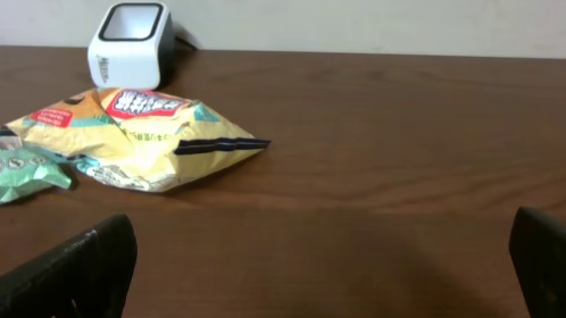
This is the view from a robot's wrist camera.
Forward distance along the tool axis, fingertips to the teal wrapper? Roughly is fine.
19 centimetres
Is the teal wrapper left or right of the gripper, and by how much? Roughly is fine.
left by 26 centimetres
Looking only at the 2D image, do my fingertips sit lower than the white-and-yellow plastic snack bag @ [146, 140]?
yes
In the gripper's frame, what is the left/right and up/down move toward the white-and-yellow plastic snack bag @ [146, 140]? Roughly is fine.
left by 15 centimetres and down by 9 centimetres
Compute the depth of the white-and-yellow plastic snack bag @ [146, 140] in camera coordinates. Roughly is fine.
33 centimetres
